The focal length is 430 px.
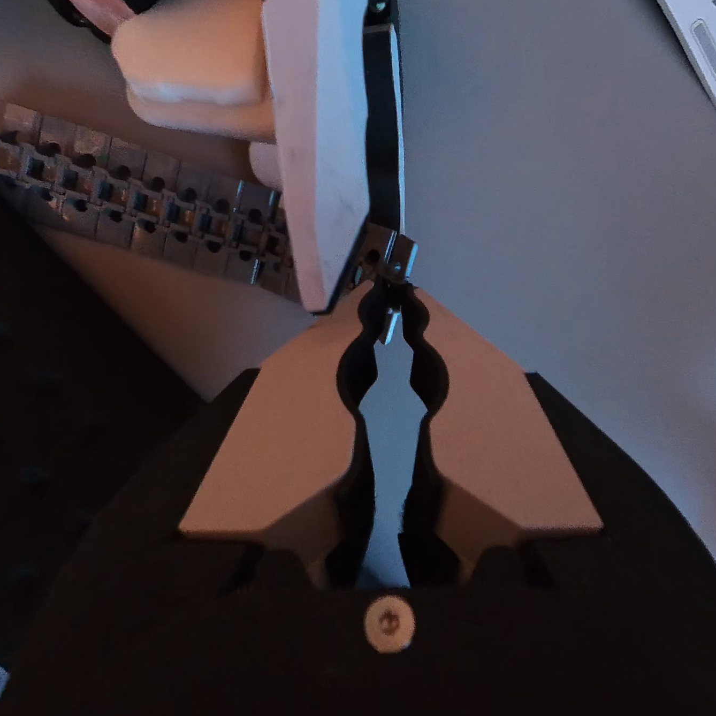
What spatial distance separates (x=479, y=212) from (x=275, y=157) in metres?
0.089

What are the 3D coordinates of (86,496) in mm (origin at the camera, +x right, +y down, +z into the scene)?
(-88, 44, 156)

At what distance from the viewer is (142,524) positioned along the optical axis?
71mm

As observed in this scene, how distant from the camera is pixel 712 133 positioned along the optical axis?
18.9cm

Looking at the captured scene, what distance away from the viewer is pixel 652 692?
4.5cm

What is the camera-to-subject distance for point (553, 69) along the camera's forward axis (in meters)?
0.181

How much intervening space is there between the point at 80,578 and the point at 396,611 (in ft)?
0.142

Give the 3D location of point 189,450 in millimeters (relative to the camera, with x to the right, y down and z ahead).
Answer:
(-29, 16, 82)

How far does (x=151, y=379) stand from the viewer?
6.36 inches

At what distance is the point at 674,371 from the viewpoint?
0.639 feet

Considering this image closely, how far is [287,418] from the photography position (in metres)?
0.086

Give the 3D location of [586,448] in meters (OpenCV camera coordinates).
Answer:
(0.041, 0.016, 0.075)

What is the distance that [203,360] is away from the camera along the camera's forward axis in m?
0.177

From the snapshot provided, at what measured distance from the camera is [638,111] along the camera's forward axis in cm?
18.5
